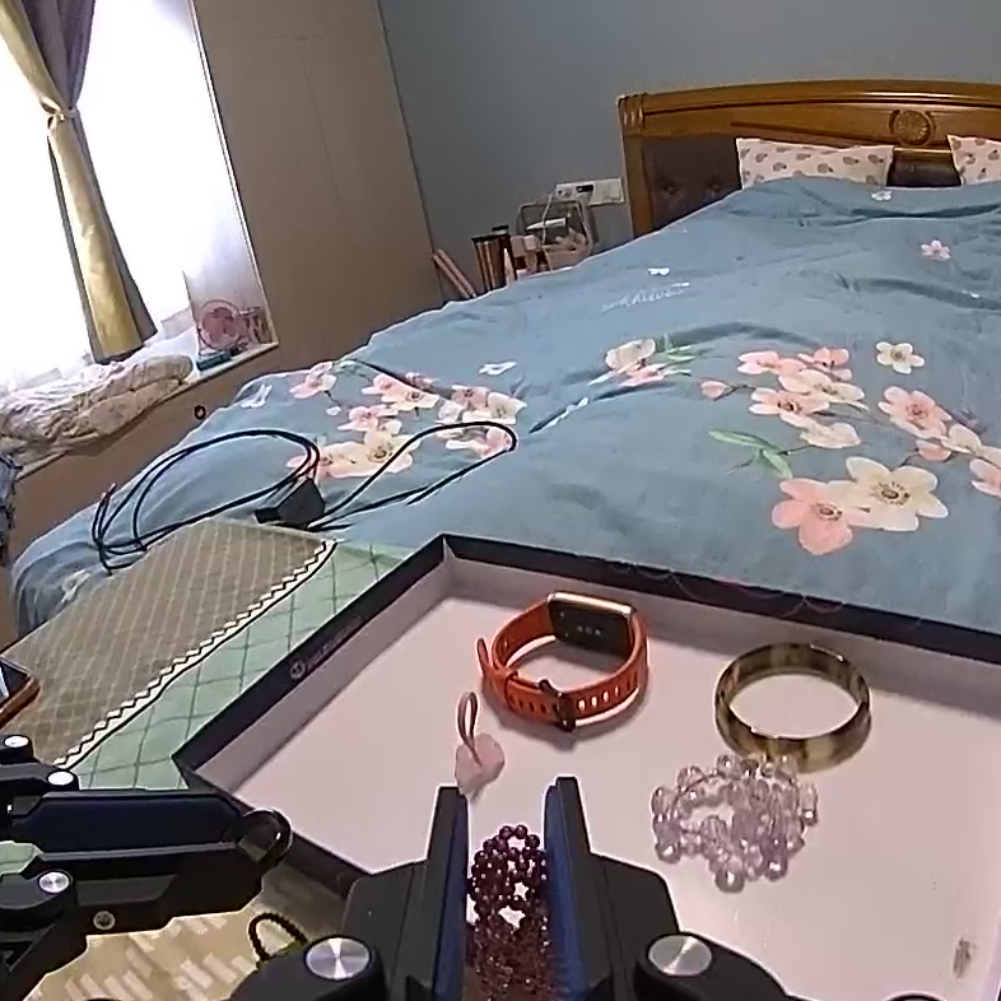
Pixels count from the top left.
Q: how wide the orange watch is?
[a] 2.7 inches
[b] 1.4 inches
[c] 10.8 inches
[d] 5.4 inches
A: [a]
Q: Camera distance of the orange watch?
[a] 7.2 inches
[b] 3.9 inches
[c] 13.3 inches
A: [c]
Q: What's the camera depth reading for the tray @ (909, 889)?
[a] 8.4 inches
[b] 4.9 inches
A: [a]
